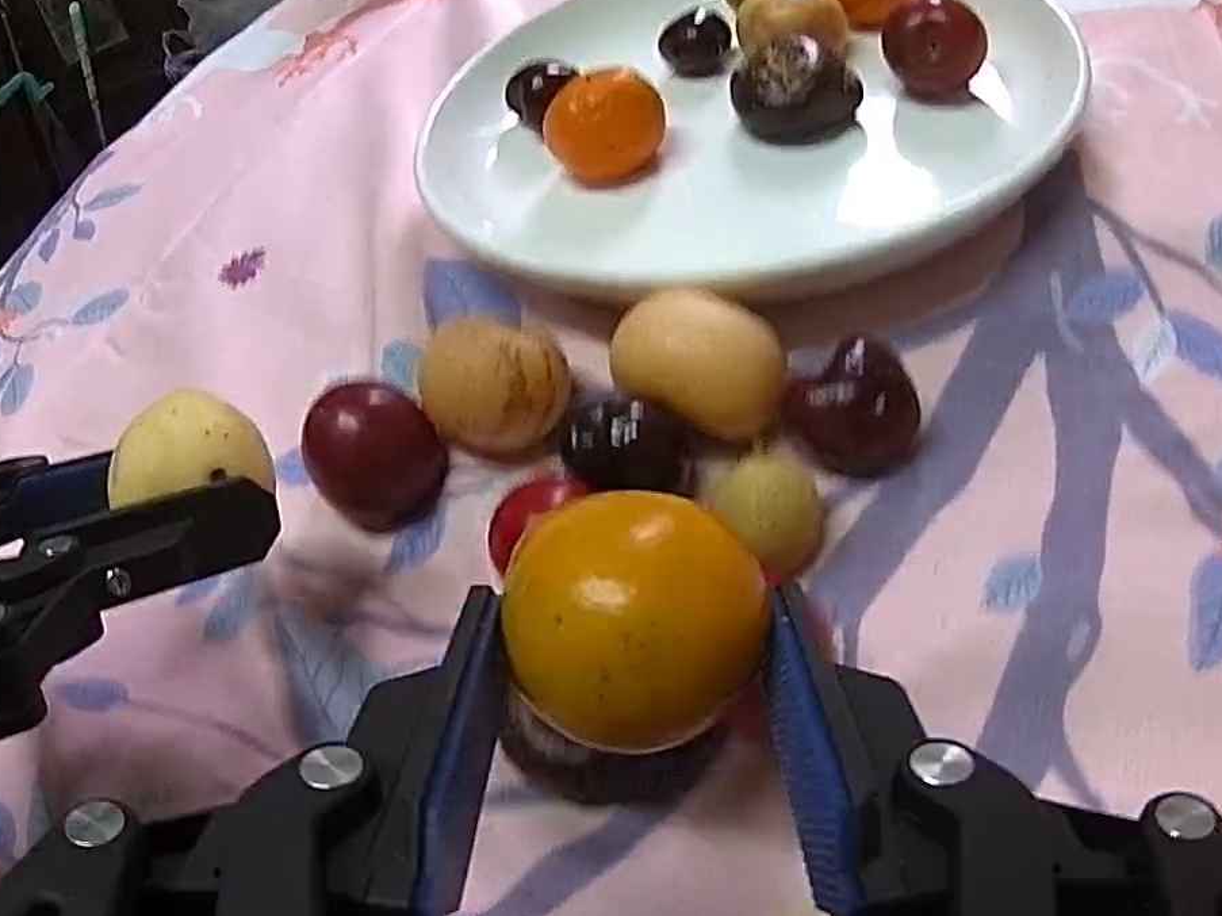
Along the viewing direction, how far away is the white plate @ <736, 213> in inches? 10.8in
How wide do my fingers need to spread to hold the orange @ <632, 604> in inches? 1.4in
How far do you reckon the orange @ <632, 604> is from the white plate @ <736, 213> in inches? 7.8in
